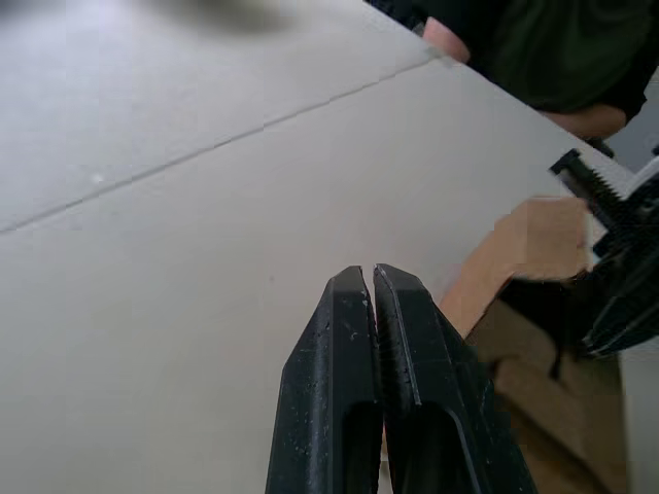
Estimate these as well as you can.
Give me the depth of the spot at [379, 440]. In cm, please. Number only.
6.1
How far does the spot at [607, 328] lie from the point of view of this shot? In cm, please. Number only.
12.5
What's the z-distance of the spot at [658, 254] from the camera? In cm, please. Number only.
13.1
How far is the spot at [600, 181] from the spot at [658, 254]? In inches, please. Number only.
2.6
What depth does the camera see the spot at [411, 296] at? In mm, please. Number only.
76
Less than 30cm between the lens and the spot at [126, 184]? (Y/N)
Y
